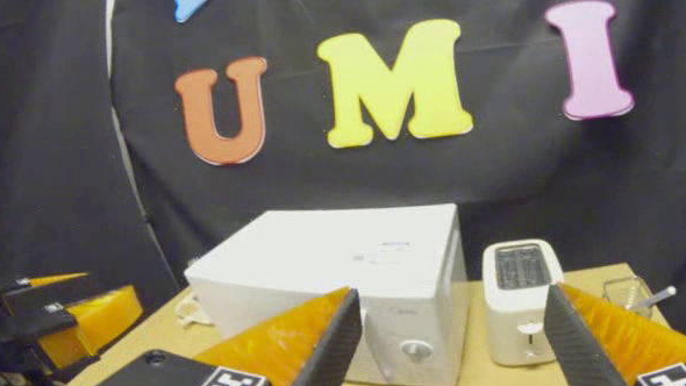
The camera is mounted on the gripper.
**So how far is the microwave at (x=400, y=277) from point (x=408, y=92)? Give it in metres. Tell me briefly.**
Close to 0.554 m.

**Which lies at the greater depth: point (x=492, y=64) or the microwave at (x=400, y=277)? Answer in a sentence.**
Point (x=492, y=64) is the farther one.

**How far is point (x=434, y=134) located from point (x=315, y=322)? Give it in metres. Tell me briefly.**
~0.783 m

